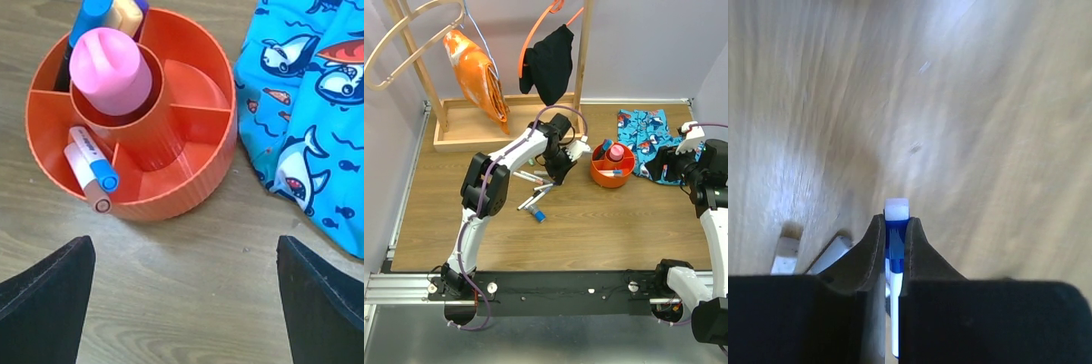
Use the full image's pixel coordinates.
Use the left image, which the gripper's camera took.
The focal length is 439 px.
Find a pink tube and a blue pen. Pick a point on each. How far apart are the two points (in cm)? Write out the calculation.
Pink tube: at (109, 70), depth ~ 23.7 cm
Blue pen: at (89, 15), depth ~ 25.7 cm
Offset in the image plane ~ 4.2 cm
Depth offset = 25.7 - 23.7 = 2.0 cm
Straight-line distance = sqrt(offset in the image plane**2 + depth offset**2) = sqrt(4.2**2 + 2.0**2) = 4.7 cm
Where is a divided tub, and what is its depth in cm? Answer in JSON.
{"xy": [176, 198], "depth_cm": 29.9}
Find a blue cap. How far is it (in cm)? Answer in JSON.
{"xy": [107, 176], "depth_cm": 27.3}
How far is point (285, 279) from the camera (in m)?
0.135
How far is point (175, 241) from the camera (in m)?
0.370
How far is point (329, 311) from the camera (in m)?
0.090
